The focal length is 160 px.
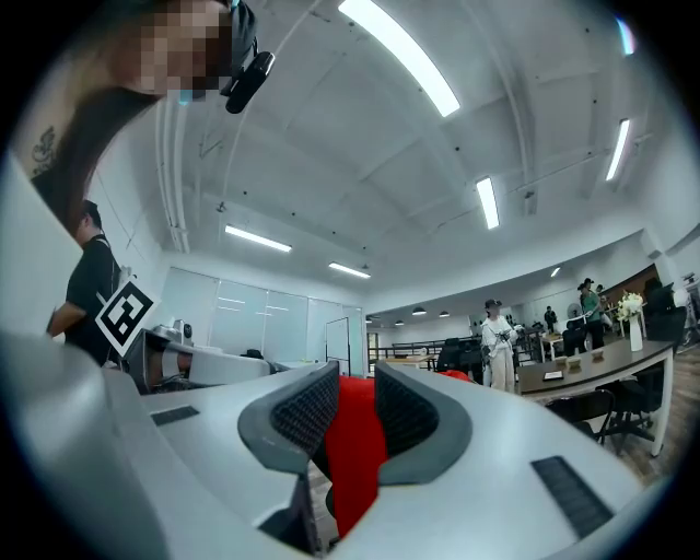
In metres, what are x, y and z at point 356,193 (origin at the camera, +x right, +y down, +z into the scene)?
(0.074, -1.650, 2.943)

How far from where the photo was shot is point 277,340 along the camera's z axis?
357.5 centimetres

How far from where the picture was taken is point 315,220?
3.583 meters

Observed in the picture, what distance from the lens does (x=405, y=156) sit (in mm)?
2222

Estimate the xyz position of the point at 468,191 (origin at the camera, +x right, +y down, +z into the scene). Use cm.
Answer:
(228.7, -171.4, 261.6)

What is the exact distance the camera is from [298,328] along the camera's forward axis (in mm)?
3996

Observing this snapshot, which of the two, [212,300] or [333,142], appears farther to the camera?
[212,300]

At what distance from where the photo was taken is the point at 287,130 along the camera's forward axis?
5.932 feet

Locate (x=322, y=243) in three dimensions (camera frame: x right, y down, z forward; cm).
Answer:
(-74.8, -89.1, 400.7)

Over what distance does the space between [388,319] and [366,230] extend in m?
4.717

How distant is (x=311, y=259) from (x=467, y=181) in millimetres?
4226

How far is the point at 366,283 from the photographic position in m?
5.891

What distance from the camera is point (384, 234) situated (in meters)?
4.062

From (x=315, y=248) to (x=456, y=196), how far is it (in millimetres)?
3523

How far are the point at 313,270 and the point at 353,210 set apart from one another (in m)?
2.171

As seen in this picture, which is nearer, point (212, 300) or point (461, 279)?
point (212, 300)

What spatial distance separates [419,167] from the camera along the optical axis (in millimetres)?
2372

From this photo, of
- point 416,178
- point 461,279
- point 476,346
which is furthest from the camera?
point 461,279

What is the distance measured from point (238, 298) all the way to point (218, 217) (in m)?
1.849

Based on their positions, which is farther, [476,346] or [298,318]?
[298,318]

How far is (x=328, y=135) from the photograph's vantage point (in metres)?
1.940

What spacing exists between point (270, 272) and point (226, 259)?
1098 mm

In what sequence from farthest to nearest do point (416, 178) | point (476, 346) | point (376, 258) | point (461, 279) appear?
point (376, 258), point (461, 279), point (416, 178), point (476, 346)
